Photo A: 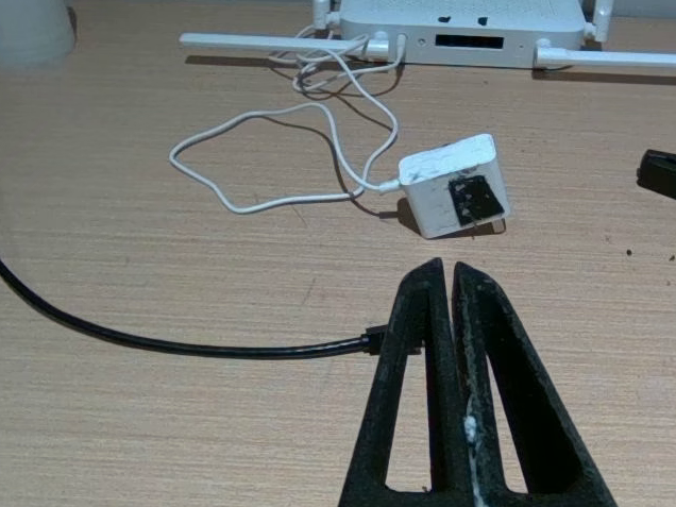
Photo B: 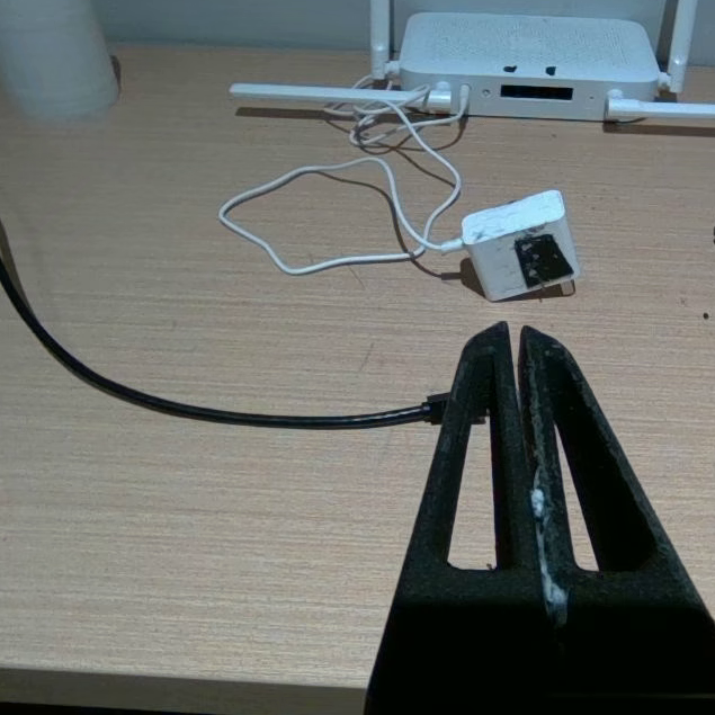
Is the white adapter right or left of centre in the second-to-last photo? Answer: right
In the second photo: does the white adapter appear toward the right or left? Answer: right
